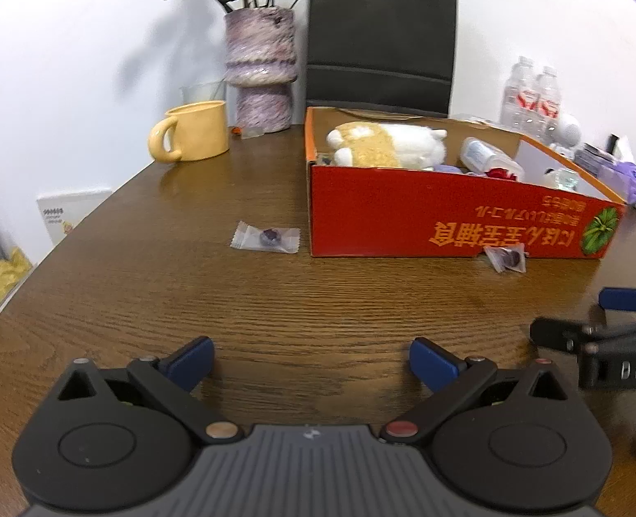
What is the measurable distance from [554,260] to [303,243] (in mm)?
236

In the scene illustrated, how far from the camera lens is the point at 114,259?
0.22 metres

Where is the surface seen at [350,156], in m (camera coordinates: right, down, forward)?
(0.026, -0.081, 0.234)

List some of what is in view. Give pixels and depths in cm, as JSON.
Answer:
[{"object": "black chair", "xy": [381, 47], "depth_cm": 41.8}, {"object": "purple vase", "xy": [262, 71], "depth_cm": 44.7}, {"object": "yellow mug", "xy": [192, 131], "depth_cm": 38.5}, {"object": "red cardboard box", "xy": [439, 211], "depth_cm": 19.8}]

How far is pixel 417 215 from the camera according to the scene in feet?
0.66

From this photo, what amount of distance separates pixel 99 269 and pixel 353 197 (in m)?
0.21

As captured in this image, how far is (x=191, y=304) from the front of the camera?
18.4cm

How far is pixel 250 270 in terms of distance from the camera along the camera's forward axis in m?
0.21

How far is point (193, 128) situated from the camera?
0.38 metres

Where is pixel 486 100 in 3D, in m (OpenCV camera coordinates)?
(0.371, -0.351, 0.541)

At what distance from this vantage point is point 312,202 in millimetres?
194

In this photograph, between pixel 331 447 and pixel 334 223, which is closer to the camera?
pixel 331 447

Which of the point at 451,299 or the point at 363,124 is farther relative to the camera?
the point at 363,124

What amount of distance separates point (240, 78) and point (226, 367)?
485 millimetres

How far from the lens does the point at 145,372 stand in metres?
0.08

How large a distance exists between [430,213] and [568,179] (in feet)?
0.75

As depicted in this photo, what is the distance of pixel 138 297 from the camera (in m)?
0.19

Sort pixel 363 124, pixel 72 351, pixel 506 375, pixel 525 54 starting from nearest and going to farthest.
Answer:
pixel 506 375 < pixel 72 351 < pixel 363 124 < pixel 525 54
